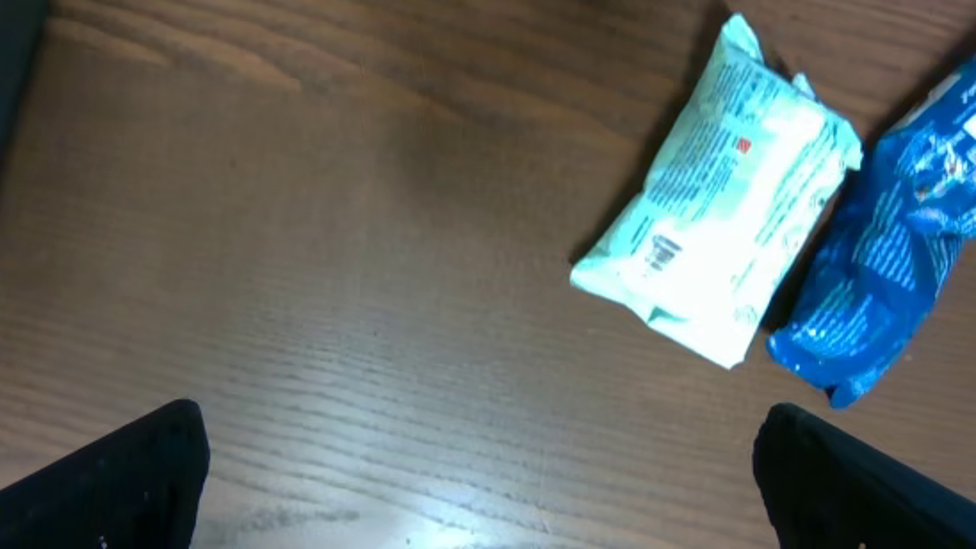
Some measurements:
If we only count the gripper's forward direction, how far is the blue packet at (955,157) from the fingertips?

about 16.1 cm

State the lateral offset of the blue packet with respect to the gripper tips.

20.3 cm to the right

